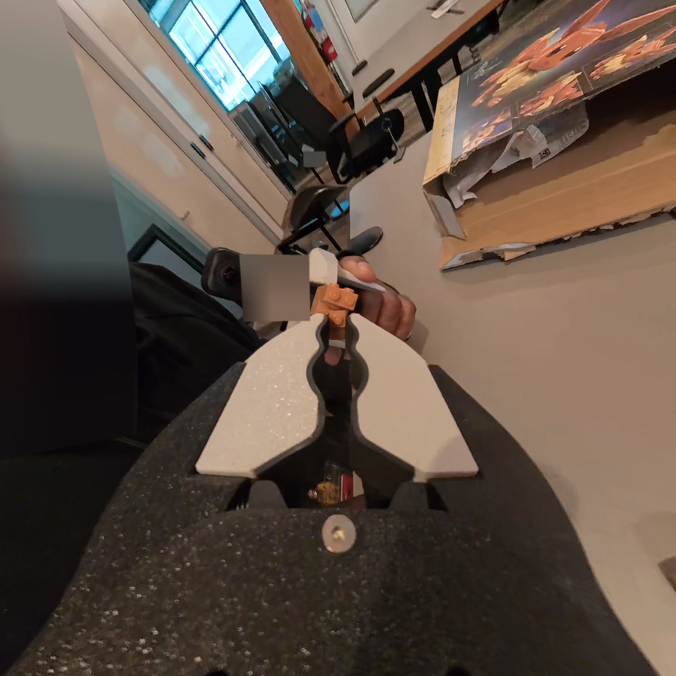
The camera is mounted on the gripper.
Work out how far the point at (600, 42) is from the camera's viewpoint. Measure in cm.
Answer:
The point at (600, 42) sits about 28 cm away.
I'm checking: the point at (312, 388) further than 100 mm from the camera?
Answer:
no
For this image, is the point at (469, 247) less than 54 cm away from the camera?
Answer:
yes
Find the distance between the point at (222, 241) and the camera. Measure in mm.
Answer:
About 2638 mm.
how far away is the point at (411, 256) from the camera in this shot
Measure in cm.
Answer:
40 cm, roughly.
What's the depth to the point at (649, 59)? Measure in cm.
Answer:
Close to 23 cm.
